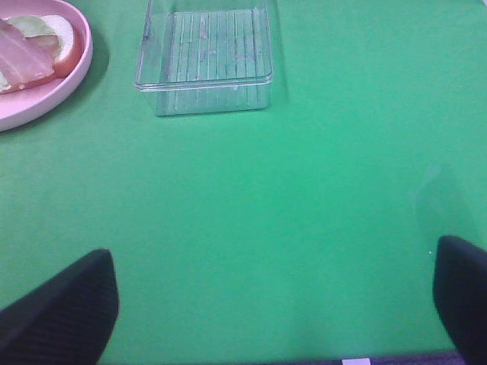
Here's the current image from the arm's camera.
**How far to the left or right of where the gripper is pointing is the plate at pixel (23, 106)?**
24.7 centimeters to the left

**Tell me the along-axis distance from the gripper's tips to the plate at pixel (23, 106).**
33.4 centimeters

